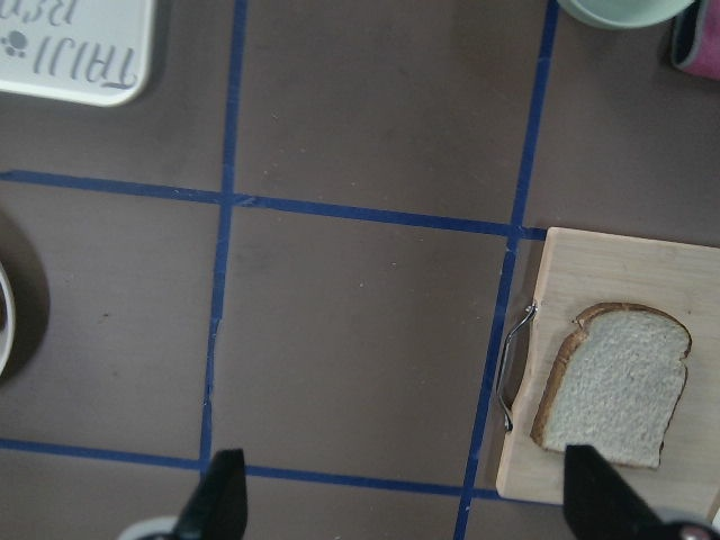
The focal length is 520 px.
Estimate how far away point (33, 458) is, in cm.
45.8
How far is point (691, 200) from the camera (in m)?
0.415
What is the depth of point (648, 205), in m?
0.416
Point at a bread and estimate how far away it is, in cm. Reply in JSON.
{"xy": [615, 381], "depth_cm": 41.9}
